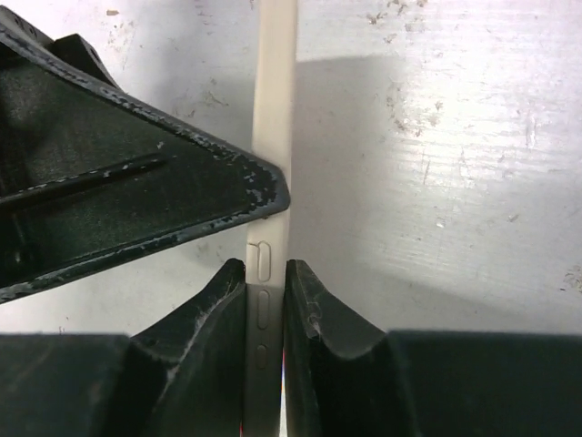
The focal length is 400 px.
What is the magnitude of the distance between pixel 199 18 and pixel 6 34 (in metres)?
0.142

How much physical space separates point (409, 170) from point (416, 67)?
4.2 centimetres

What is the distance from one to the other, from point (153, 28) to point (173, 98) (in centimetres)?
4.7

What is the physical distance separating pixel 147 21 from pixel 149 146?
0.563 ft

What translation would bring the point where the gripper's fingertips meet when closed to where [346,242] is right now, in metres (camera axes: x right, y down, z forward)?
(0.035, -0.007, 0.032)

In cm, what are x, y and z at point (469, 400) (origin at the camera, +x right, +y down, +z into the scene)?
(1.4, 1.4, 3.1)

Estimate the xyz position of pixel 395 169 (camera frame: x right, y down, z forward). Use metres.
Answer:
(0.044, -0.021, 0.168)

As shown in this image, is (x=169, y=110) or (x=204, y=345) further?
(x=169, y=110)

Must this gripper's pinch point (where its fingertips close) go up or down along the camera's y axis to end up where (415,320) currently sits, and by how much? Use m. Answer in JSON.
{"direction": "down", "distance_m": 0.025}

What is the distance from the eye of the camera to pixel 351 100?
0.577 ft

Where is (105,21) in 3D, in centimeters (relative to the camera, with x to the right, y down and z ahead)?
(-12.3, -13.1, 25.4)

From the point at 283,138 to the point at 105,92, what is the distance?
0.050m

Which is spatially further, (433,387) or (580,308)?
(580,308)

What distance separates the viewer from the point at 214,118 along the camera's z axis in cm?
21.4

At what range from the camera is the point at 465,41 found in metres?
0.153

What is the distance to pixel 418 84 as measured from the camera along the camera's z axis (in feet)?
0.531

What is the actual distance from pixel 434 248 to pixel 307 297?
3.23 inches

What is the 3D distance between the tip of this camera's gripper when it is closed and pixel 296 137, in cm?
7.2

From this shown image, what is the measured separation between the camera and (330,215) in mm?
184

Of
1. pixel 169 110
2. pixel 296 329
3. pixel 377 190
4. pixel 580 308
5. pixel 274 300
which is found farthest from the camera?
pixel 169 110

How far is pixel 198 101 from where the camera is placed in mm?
219

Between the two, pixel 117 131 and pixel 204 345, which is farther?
pixel 117 131

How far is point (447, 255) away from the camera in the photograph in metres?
0.160

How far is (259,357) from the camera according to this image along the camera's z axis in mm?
111

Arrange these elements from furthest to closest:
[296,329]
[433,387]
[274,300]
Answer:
[274,300]
[296,329]
[433,387]

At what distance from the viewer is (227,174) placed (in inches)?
4.26

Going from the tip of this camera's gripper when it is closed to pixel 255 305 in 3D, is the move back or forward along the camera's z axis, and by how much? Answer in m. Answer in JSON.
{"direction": "back", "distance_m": 0.036}
